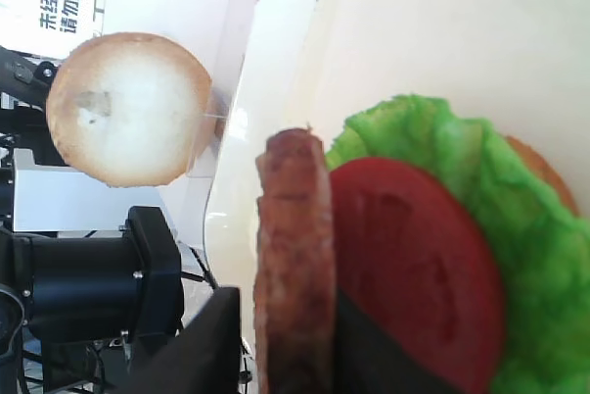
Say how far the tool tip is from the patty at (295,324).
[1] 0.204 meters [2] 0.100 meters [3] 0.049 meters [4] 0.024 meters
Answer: [4]
